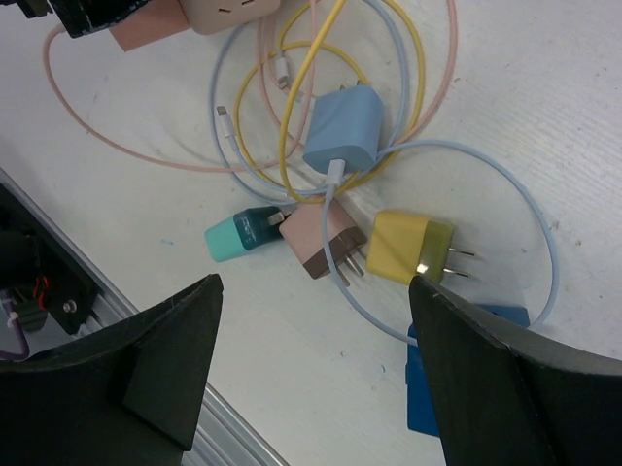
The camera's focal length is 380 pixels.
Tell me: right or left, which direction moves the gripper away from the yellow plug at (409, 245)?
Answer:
Left.
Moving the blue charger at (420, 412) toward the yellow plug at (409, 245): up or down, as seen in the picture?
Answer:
Up.
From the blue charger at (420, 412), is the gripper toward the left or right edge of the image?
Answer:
Left.
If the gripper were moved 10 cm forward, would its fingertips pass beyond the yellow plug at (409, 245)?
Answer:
Yes.
